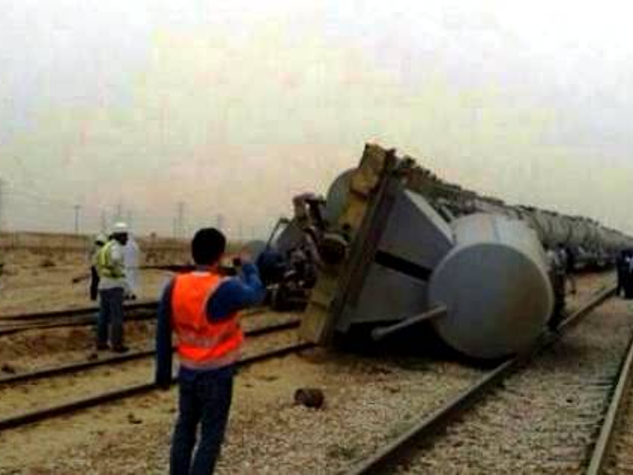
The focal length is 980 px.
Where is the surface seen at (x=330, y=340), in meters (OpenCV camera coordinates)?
(0.18, 1.38, 13.16)

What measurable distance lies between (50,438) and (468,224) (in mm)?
7399

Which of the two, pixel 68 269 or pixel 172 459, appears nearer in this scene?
pixel 172 459

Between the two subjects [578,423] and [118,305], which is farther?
[118,305]

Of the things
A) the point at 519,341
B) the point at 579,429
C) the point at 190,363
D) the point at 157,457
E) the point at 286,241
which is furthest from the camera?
the point at 286,241

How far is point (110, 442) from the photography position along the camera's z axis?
316 inches

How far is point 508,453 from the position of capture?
794 cm

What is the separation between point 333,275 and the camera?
13.2 metres

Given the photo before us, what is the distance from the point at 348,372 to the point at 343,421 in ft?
11.0

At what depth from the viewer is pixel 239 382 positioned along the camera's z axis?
11405 mm

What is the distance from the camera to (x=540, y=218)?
34.3 meters

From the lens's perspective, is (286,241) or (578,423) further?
(286,241)

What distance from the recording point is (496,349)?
1279cm

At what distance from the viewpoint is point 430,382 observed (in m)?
11.8

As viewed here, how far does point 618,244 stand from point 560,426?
58.7 m

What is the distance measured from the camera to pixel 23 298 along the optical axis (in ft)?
78.8

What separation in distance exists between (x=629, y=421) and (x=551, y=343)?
665 centimetres

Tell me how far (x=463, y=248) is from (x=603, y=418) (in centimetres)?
392

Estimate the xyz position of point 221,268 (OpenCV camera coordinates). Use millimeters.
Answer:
(-540, 176, 5631)

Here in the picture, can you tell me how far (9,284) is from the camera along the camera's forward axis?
96.3 ft

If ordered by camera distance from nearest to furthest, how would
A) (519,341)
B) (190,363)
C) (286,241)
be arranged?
1. (190,363)
2. (519,341)
3. (286,241)

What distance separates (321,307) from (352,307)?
44 centimetres

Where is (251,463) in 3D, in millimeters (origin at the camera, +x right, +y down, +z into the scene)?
(-482, 1689, 7356)
